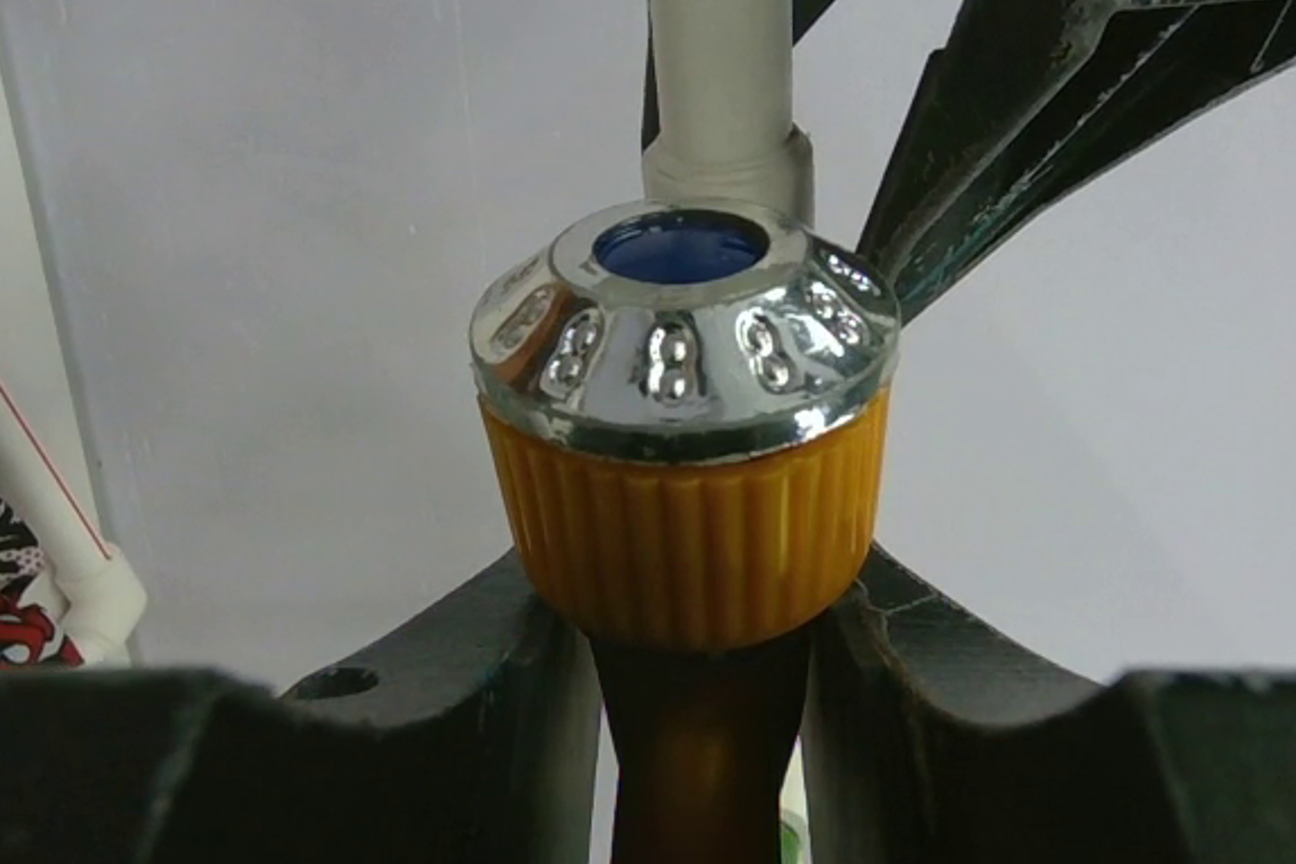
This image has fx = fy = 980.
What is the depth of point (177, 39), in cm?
52.4
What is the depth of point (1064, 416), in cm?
57.6
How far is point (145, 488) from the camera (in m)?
0.58
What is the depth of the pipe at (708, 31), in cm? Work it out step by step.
Real size ~ 2.2 cm
Opposite edges: (651, 32), (791, 30)
Apparent size = sqrt((791 - 651)**2 + (32 - 30)**2) = 140 px
Depth = focal length * real size / apparent size = 980 * 2.2 / 140 = 15.4 cm
